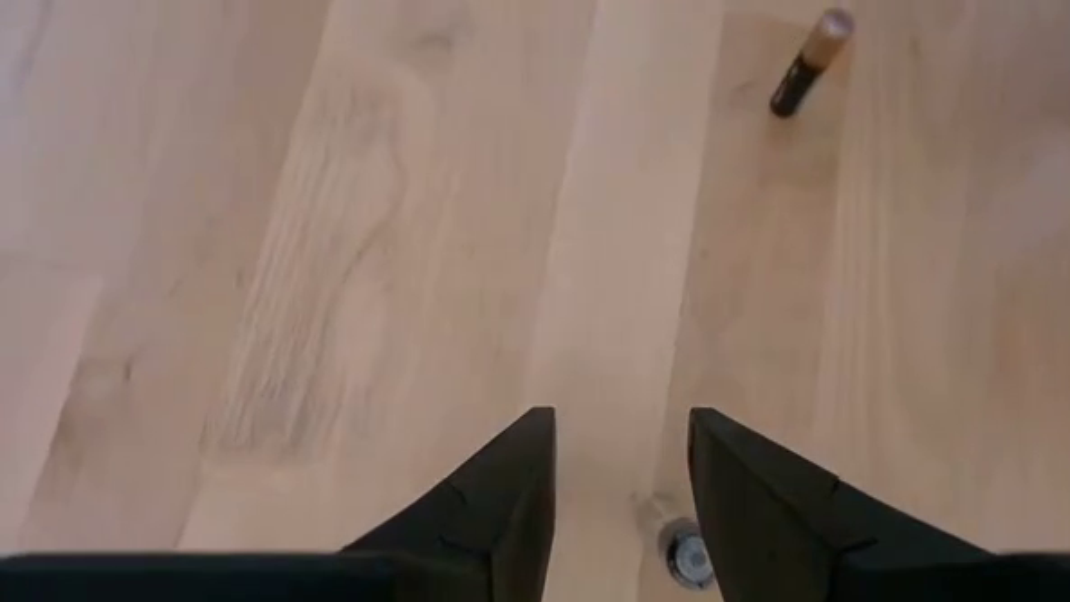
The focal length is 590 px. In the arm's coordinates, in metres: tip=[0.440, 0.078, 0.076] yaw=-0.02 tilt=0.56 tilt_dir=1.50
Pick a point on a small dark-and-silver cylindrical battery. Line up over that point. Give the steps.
Small dark-and-silver cylindrical battery: pixel (832, 33)
Spot straight below the gripper: (608, 441)
Error right in the picture ≈ 0.062 m
Error up in the picture ≈ 0.112 m
Picture right, in the arm's axes = (cos(yaw), sin(yaw)) = (cos(-0.02), sin(-0.02)) = (1.000, -0.020)
Picture up, in the arm's axes = (-sin(yaw), cos(yaw)) = (0.020, 1.000)
Move = error right × picture right + error up × picture up = 0.062 × (1.000, -0.020) + 0.112 × (0.020, 1.000) = (0.064, 0.111) m
New position = tip + move = (0.440, 0.078) + (0.064, 0.111) = (0.504, 0.189) m
Distance to move = √(0.064² + 0.111²) = 0.128 m
Lined up to begin with (within 0.02 m)? 0.128 ≥ 0.02, so no
